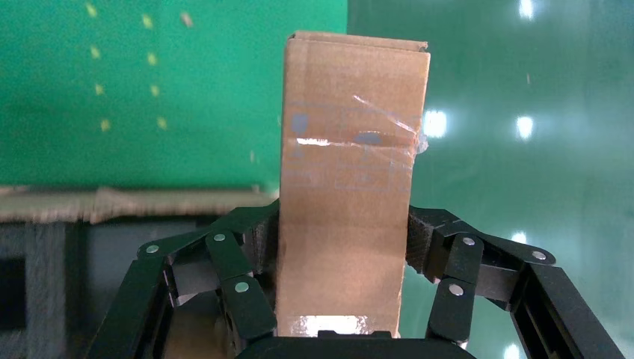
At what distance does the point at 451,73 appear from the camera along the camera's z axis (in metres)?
0.658

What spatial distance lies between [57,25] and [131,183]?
0.232m

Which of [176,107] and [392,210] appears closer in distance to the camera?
[392,210]

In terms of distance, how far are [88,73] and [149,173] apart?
159 millimetres

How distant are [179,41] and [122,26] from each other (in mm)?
75

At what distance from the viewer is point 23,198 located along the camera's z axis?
42.4 cm

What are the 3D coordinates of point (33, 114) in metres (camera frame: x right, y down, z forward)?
(-0.384, -0.093, 0.434)

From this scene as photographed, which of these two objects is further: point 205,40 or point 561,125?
point 561,125

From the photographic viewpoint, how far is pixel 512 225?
0.740 metres

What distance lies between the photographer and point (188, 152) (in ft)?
1.657

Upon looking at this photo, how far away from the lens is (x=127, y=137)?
0.475m

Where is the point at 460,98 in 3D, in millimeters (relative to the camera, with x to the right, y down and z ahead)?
(290, -175, 669)

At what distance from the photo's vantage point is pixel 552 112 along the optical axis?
0.756 m

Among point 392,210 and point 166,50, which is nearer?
point 392,210

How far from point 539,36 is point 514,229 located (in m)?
0.441

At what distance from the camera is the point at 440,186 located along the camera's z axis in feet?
2.189

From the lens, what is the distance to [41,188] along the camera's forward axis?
0.444 m

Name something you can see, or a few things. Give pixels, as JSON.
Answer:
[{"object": "box", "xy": [348, 172]}]
